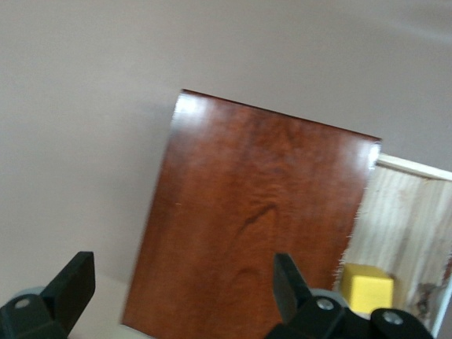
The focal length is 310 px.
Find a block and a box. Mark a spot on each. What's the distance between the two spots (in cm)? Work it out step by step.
Block: pixel (365, 287), depth ≈ 39.9 cm
Box: pixel (248, 230), depth ≈ 39.1 cm
Difference across the image ≈ 17.5 cm
Depth difference = 39.9 − 39.1 = 0.8 cm
Straight-line distance = √(difference across the image² + depth difference²) = √(17.5² + 0.8²) = 17.5 cm
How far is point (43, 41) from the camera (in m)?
0.692
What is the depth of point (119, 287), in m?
0.658
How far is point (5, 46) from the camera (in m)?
0.713
